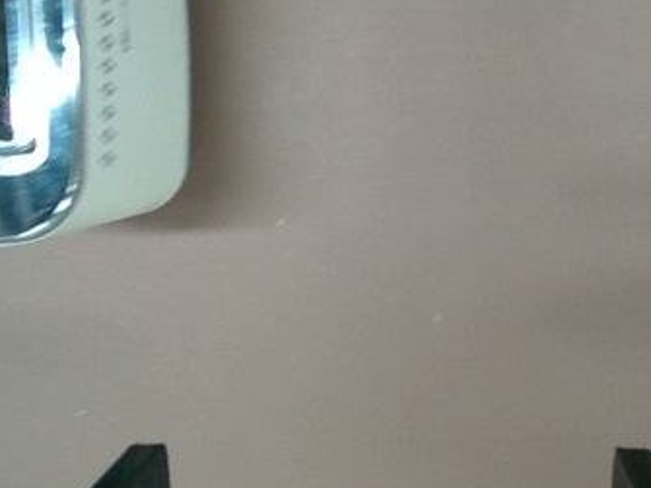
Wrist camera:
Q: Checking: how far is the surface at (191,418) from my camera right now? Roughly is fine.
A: I'd estimate 63 centimetres.
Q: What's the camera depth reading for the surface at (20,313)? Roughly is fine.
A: Close to 64 centimetres.
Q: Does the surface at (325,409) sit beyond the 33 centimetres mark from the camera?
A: Yes.
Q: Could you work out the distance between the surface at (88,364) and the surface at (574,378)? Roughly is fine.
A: Roughly 38 centimetres.
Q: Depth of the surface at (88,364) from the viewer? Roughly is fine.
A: Maybe 64 centimetres.
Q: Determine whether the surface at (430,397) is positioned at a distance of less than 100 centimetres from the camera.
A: Yes.
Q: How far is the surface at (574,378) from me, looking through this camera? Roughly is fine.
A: Roughly 56 centimetres from the viewpoint.
